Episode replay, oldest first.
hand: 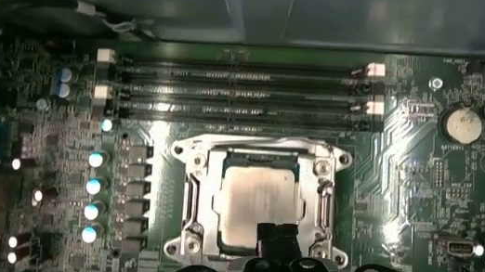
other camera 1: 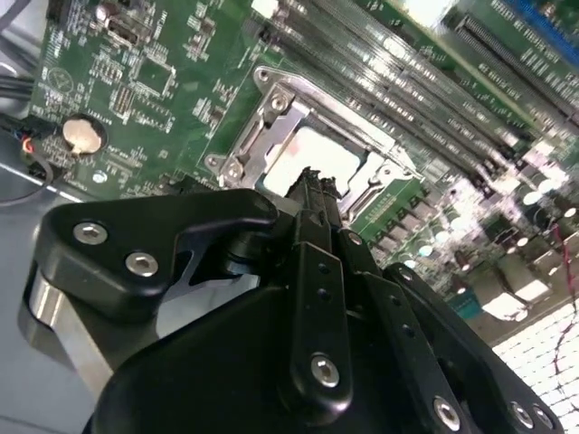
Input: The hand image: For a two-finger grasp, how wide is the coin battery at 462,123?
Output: 0.024 m
